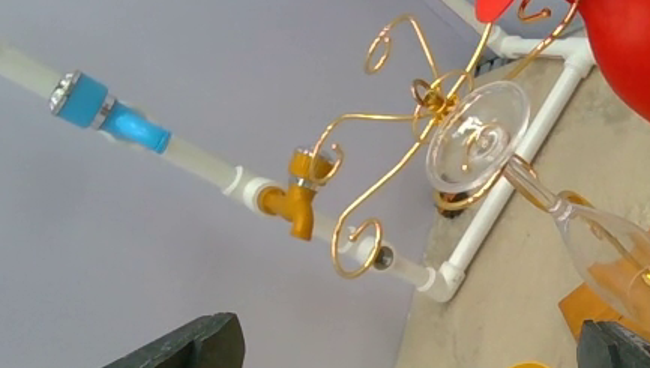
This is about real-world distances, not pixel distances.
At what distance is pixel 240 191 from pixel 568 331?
1.206ft

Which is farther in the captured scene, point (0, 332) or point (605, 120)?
point (605, 120)

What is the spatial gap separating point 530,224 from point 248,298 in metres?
0.347

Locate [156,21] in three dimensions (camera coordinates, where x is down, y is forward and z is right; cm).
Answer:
(-17.7, 76.7, -18.0)

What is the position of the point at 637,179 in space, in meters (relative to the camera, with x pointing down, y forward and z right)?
(-0.006, 0.661, 0.340)

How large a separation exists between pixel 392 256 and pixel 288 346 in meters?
0.169

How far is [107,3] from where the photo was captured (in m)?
0.742

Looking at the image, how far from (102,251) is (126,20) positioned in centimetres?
25.0

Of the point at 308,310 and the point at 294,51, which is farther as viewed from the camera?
the point at 294,51

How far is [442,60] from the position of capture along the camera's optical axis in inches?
39.64

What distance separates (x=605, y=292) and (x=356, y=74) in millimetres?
578

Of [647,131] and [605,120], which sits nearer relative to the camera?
[647,131]

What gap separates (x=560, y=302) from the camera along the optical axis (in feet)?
2.105

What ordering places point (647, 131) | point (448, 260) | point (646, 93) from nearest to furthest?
point (646, 93) → point (647, 131) → point (448, 260)

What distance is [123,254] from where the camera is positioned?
2.302 ft

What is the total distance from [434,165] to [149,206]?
0.444 metres

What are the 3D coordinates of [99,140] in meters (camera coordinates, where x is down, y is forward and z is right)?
(-0.043, 0.714, -0.225)

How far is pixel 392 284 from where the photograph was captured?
0.872 m

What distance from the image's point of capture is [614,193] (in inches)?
26.69

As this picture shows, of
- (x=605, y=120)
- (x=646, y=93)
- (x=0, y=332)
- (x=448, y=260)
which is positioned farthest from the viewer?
(x=448, y=260)

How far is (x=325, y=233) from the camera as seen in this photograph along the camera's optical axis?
0.727 metres

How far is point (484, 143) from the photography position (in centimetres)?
33.9

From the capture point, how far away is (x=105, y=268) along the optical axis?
0.690 metres
